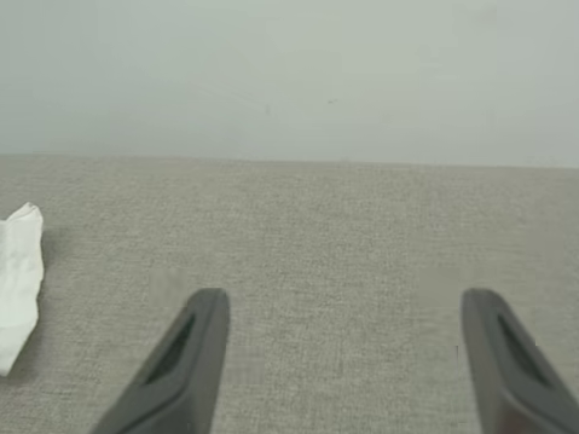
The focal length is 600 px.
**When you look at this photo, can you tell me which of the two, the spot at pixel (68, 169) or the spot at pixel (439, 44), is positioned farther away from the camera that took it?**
the spot at pixel (439, 44)

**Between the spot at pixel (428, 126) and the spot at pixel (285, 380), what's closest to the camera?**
the spot at pixel (285, 380)

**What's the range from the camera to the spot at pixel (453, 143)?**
62.7 centimetres

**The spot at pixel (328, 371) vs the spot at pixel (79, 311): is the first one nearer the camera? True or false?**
true

